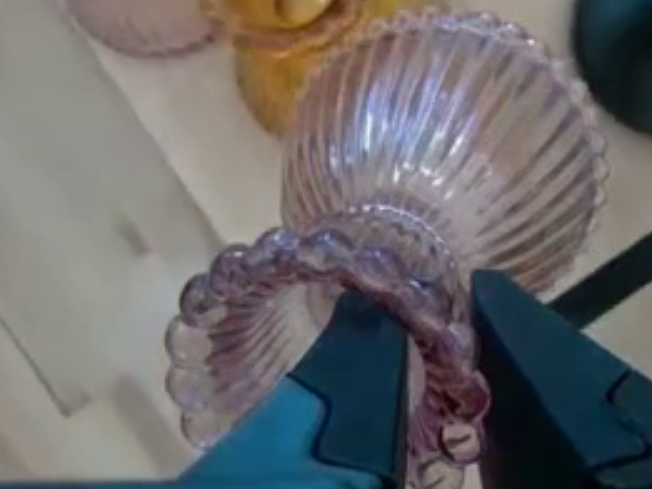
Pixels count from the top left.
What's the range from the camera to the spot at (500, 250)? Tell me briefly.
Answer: Measured from the camera, the spot at (500, 250) is 12.6 cm away.
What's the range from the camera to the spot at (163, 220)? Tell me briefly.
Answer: Measured from the camera, the spot at (163, 220) is 42.0 cm away.
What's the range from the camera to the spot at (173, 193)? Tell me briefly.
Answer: Measured from the camera, the spot at (173, 193) is 41.8 cm away.
